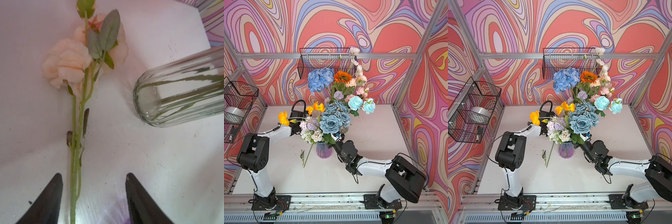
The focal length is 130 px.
Right now, the peach flower at (69,63) is 11.2cm from the gripper tips.
